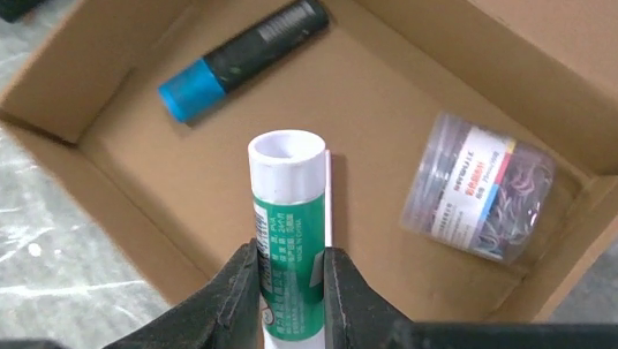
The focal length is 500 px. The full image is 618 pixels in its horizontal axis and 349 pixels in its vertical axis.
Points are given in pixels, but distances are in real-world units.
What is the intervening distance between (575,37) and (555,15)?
0.013 meters

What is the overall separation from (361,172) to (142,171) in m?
0.129

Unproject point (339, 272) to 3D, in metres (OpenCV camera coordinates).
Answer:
(0.007, 0.023, 0.116)

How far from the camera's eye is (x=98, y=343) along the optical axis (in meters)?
0.282

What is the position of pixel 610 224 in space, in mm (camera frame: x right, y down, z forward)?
(120, 20, 195)

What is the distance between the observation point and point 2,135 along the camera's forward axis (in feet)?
1.048

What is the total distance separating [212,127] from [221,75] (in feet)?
0.102

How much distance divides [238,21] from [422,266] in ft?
0.593

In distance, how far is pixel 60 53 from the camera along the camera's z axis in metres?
0.262

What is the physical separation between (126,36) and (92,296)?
151mm

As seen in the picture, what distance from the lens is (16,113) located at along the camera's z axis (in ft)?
0.861

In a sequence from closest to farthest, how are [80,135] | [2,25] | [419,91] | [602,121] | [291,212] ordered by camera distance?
[291,212] < [602,121] < [419,91] < [80,135] < [2,25]

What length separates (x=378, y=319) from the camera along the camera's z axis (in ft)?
0.283

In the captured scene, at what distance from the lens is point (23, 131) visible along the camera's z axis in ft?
0.874

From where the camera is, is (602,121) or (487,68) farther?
(487,68)

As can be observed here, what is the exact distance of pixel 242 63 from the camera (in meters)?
0.285

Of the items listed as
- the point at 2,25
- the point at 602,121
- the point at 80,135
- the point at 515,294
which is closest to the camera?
the point at 602,121

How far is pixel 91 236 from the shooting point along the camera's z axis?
29.6cm

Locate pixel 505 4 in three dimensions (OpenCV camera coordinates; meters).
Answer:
(0.088, -0.076, 0.225)

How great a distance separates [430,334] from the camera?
3.5 cm

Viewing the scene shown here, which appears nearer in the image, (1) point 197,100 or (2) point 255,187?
(2) point 255,187

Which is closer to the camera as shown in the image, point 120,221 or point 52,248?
point 120,221

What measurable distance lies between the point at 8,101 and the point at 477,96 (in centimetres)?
24.6
